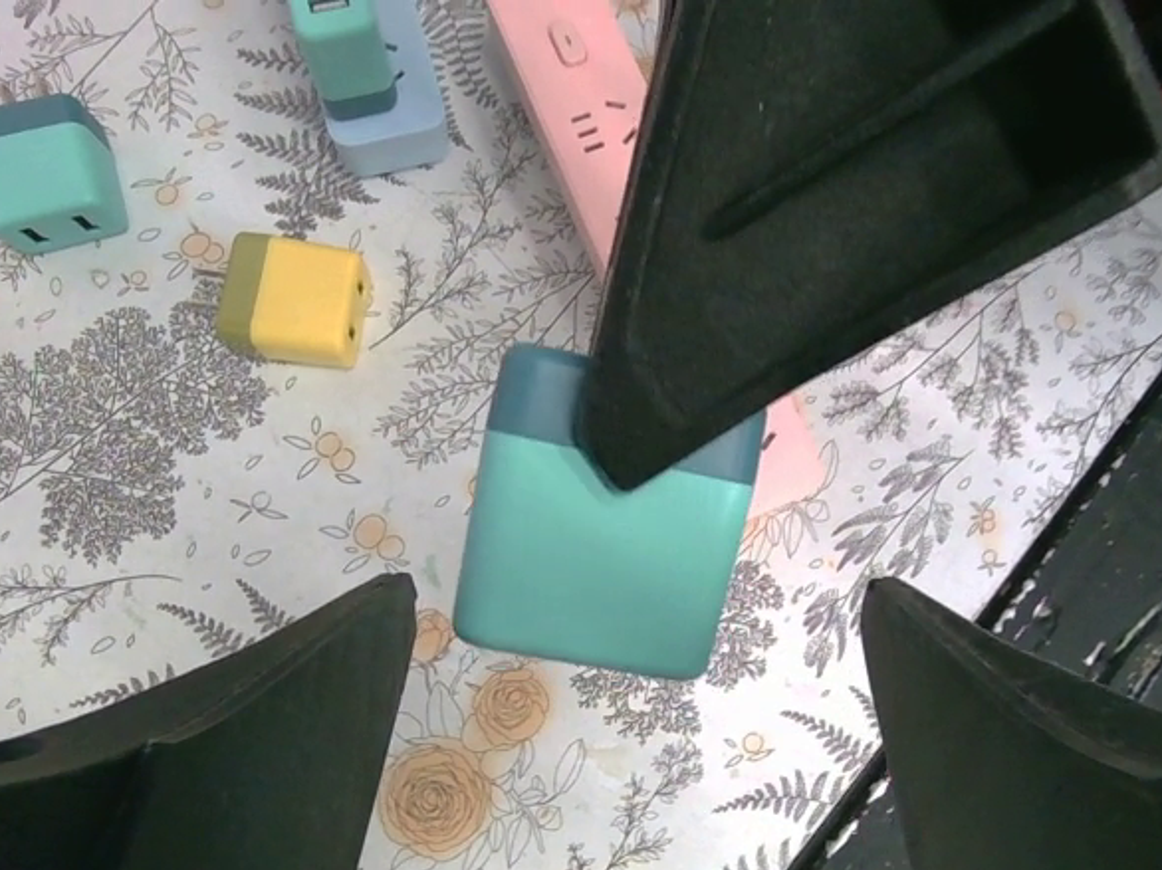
- Would the yellow cube-shaped plug located at (294, 288) have to shift right in the image to move horizontally toward the pink power strip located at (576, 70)?
Options: no | yes
- yes
- Should I tell a person facing the camera to turn to their left from the pink power strip to find the yellow cube-shaped plug located at (294, 288)?
Options: yes | no
- no
- Would the NumPy slice img[:, :img.shape[1] // 2] include the teal block-shaped USB charger plug located at (38, 147)?
Options: yes | no
- yes
